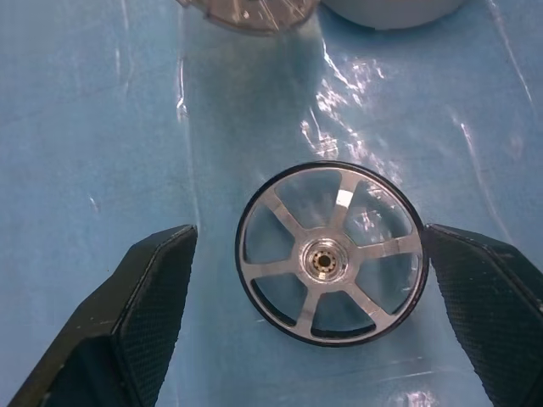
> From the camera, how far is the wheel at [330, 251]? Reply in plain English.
About 5.5 inches from the camera.
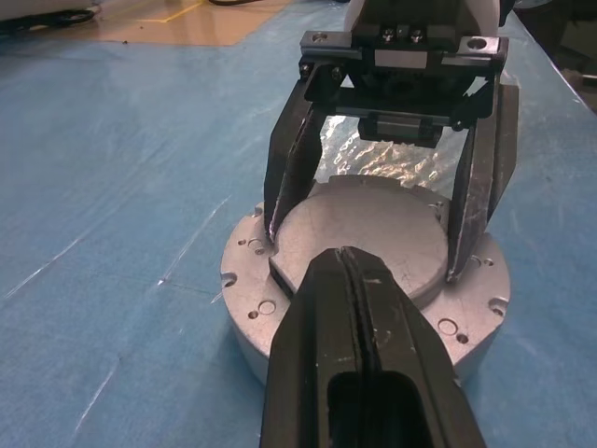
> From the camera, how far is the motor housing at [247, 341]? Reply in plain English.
About 4.1 inches from the camera.
